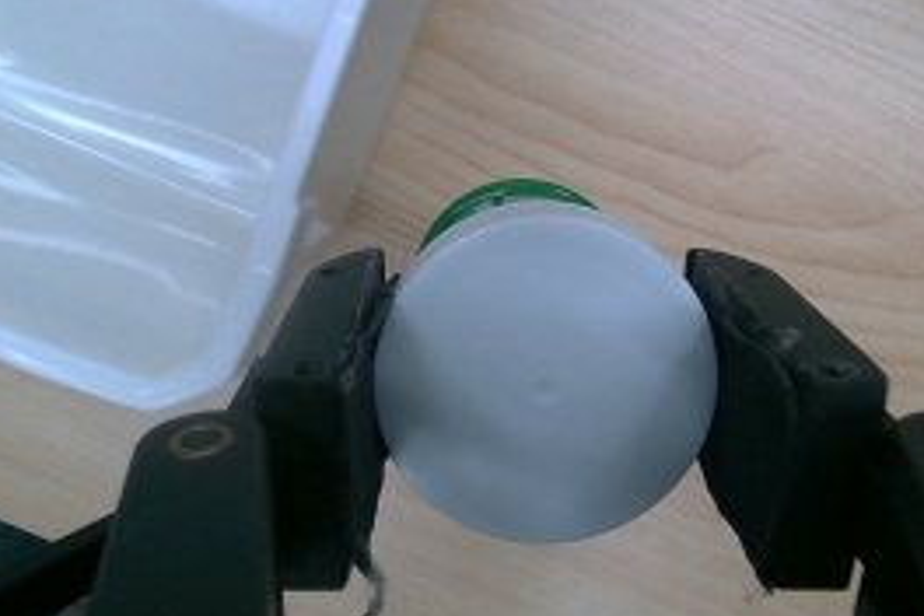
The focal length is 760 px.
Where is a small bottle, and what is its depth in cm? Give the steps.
Location: (540, 369)
Opposite edges: (400, 278), (683, 472)
Size in pixels = √((683 − 400)² + (472 − 278)²) = 343 px
Real size ≈ 4.1 cm
Depth = focal length × real size / size in pixels = 760 × 4.1 / 343 = 9.1 cm
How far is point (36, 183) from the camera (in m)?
0.275
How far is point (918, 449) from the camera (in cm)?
6.8
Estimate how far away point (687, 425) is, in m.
0.091
